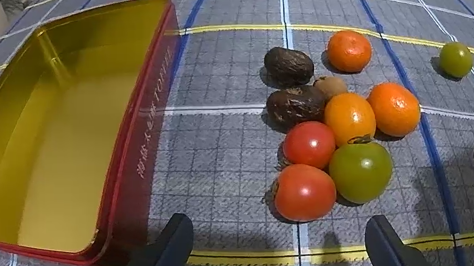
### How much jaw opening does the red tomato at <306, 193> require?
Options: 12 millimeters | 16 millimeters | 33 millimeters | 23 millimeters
33 millimeters

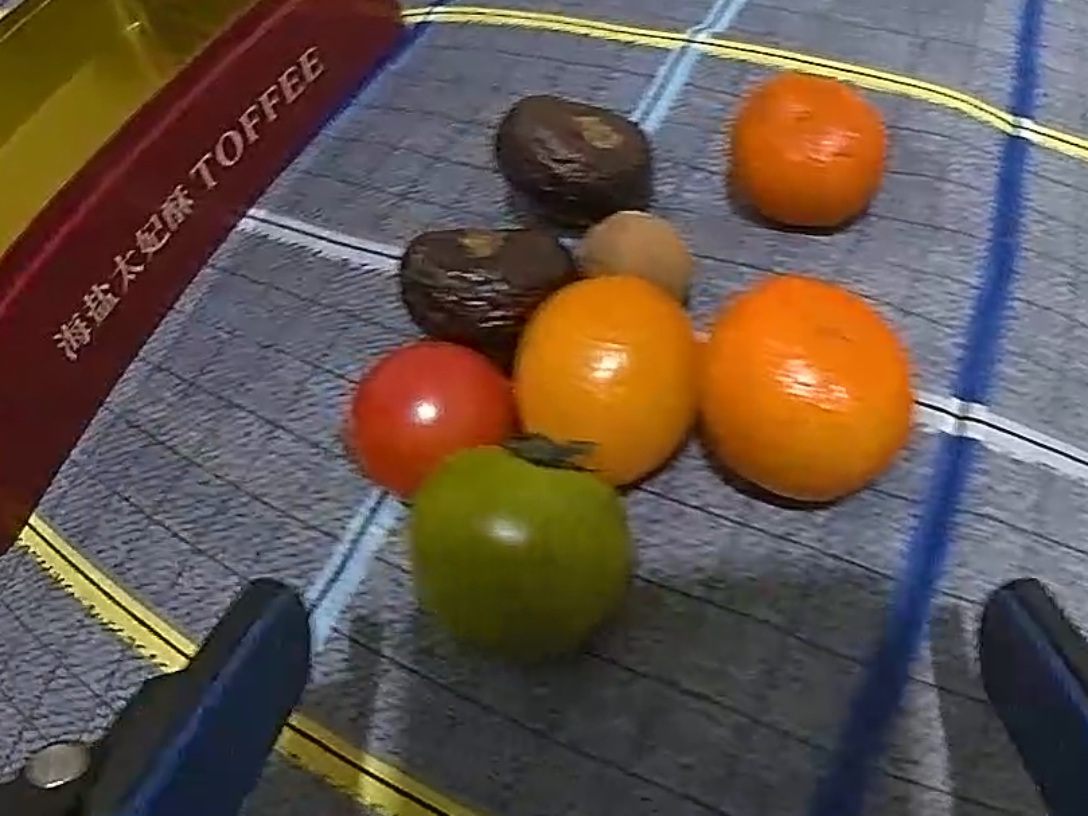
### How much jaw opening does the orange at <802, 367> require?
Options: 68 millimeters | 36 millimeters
36 millimeters

